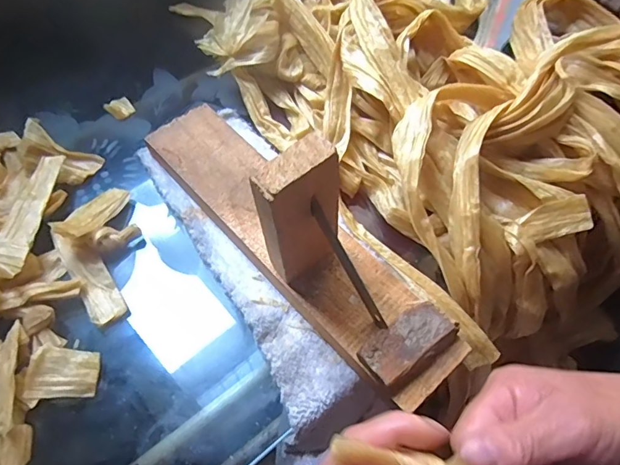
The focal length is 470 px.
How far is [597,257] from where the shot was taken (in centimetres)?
46.6

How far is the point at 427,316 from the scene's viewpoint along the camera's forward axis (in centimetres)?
28.2

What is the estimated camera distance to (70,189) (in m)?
0.367

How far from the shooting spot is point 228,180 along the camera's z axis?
1.145 ft

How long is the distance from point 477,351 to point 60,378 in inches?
10.53

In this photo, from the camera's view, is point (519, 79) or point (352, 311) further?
point (519, 79)

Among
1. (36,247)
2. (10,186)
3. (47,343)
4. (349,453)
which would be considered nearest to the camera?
(349,453)

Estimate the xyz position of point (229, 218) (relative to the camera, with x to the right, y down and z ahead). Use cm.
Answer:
(-5.7, -1.0, 33.1)

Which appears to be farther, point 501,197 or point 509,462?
point 501,197

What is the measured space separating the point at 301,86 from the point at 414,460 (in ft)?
1.002

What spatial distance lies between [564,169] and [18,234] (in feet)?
1.286

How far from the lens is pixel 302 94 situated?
0.406 m

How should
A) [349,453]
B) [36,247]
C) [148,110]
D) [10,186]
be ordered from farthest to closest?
[148,110] > [10,186] > [36,247] > [349,453]

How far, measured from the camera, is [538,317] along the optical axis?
1.203 ft

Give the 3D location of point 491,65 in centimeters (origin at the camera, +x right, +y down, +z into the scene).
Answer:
(14.2, -13.0, 37.3)

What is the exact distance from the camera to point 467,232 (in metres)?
0.321

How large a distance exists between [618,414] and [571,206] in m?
0.164

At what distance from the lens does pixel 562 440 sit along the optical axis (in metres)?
0.214

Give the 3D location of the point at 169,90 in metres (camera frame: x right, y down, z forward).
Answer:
(-0.129, -0.129, 0.435)

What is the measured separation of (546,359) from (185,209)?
396mm

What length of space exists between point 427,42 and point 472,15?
8.2 centimetres

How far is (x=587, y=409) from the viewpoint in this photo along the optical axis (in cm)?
22.1

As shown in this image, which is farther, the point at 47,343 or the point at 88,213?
the point at 88,213
